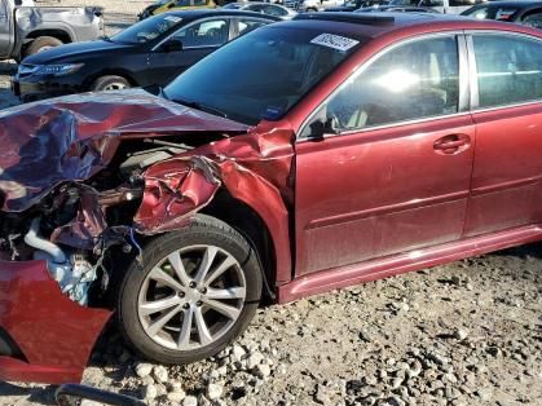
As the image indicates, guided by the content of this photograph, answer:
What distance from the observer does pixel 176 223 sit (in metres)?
3.01

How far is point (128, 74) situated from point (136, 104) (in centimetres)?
508

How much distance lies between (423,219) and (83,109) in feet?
6.60

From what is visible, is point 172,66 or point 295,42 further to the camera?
point 172,66

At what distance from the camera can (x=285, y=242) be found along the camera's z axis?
342 centimetres

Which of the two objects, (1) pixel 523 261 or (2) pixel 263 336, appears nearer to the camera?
(2) pixel 263 336

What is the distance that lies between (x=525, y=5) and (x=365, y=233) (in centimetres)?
1203

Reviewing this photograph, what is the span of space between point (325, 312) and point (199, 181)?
1268 millimetres

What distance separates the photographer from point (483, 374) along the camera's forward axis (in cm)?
332

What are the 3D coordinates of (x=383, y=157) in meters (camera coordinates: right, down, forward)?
(0.61, -0.25, 3.61)

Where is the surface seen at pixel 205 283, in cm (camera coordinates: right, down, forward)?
(-32, 39, 324)

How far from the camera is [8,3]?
12.5 meters

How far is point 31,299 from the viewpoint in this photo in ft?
9.36

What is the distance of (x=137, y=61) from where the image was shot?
28.4 feet

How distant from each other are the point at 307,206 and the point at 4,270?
1.46 metres

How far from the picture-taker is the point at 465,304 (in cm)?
403

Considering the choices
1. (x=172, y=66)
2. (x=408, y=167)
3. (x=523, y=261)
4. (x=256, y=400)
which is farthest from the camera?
(x=172, y=66)

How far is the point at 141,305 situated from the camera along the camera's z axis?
10.1ft

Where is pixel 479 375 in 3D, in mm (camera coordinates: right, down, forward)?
(1038, 860, 3309)

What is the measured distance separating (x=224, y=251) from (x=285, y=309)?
854mm

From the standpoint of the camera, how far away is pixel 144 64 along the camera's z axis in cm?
869

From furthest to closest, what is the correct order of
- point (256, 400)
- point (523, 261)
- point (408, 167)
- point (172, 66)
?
point (172, 66) → point (523, 261) → point (408, 167) → point (256, 400)
